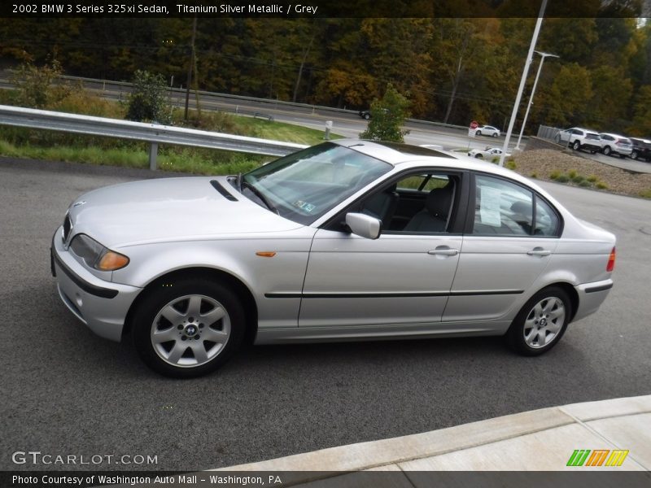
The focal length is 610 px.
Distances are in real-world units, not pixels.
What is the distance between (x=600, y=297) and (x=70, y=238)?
4.43 meters

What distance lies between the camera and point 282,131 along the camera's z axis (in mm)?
45875

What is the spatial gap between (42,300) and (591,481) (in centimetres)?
400

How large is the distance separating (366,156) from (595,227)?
2.40 meters

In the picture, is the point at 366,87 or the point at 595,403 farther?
the point at 366,87

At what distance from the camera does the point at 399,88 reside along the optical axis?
238 feet

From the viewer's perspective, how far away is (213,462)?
3182mm

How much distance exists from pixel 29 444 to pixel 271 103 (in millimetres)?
60085

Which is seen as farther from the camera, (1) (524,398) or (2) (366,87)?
(2) (366,87)

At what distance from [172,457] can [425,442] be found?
1433mm

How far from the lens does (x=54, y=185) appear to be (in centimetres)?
863

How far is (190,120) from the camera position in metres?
38.0

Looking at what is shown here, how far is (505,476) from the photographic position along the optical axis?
337 centimetres

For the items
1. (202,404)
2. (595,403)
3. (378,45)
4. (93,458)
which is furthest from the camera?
(378,45)

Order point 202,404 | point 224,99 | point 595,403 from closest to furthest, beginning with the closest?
point 202,404 → point 595,403 → point 224,99

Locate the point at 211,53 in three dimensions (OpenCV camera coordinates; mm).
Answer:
(-12006, -20039, 64062)

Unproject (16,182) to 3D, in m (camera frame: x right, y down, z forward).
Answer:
(-4.26, -0.85, 8.41)

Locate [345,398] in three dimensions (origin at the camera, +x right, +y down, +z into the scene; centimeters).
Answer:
(13, 104, 411)

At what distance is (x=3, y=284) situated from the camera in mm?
4895

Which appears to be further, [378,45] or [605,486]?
[378,45]

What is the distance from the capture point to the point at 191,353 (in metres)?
3.93

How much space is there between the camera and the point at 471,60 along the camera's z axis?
79.7m

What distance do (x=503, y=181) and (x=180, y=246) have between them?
2.75m
